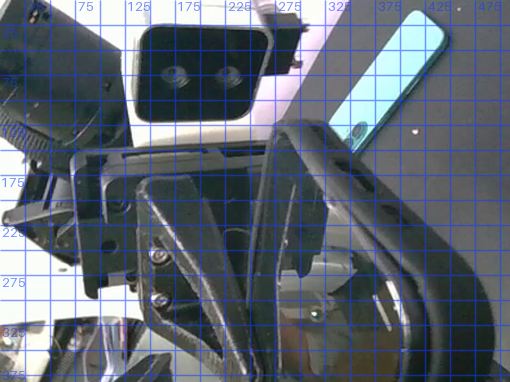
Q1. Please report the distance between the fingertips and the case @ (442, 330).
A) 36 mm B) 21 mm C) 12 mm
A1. A)

